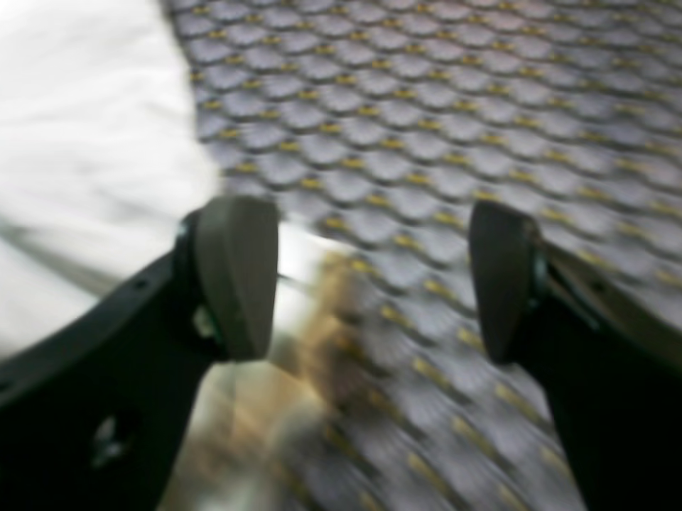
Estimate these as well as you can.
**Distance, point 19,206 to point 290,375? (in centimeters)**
16.9 centimeters

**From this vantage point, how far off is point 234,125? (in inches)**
9.4 inches

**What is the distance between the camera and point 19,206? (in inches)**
8.5 inches

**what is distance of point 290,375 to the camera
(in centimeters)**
18.1 centimeters

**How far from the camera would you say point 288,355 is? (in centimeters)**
18.5 centimeters

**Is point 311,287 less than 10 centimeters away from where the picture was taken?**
no

